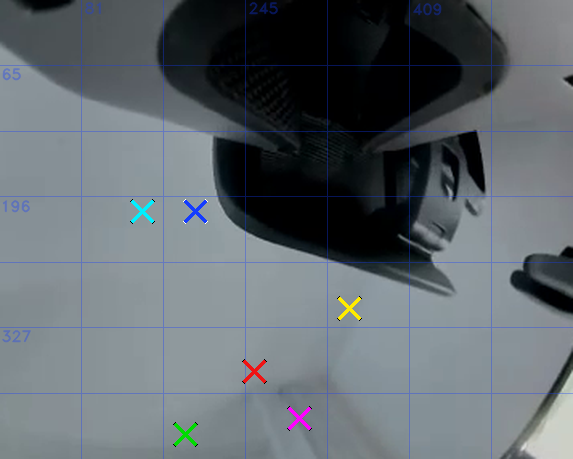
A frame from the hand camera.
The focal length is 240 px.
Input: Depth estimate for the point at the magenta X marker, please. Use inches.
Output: The camera is 43.8 inches from the point at the magenta X marker.
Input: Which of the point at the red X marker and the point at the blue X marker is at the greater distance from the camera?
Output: The more distant is the point at the red X marker.
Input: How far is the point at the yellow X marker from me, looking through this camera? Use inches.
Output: The point at the yellow X marker sits about 53.0 inches away.
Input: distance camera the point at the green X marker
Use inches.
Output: Roughly 46.4 inches from the viewpoint.
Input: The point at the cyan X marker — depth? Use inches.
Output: Somewhere near 37.3 inches.
